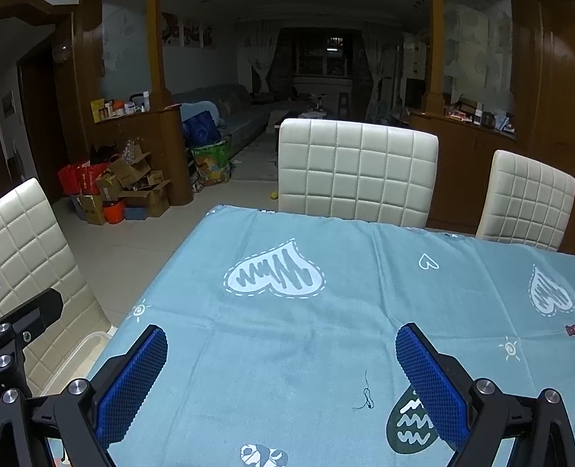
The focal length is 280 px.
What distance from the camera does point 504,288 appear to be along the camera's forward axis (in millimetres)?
422

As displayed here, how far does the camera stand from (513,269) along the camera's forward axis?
467 millimetres

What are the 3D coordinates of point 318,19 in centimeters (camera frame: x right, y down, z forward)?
(65.7, -436.4, 443.8)

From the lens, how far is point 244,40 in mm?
4816

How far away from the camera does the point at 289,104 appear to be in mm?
5084

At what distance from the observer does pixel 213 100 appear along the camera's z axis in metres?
3.986

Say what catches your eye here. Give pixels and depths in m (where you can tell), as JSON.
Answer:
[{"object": "short dark thread", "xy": [367, 395]}, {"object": "bench", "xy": [281, 346], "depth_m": 0.350}, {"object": "light blue cloth", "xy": [326, 323], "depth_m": 0.383}]

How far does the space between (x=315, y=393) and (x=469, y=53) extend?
237.4 centimetres

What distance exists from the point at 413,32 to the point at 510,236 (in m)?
4.646

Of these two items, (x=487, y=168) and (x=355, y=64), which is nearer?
(x=487, y=168)

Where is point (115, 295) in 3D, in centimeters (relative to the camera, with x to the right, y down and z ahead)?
(-104.8, 36.2, 144.7)

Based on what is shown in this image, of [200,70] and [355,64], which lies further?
[355,64]

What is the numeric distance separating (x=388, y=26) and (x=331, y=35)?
1226 millimetres

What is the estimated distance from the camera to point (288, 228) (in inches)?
23.39

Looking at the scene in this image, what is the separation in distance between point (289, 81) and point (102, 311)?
5885mm

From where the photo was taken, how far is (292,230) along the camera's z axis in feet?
1.924

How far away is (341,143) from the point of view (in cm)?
64.3

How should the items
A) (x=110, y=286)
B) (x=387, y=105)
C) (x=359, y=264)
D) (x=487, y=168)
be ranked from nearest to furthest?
(x=359, y=264) → (x=110, y=286) → (x=487, y=168) → (x=387, y=105)
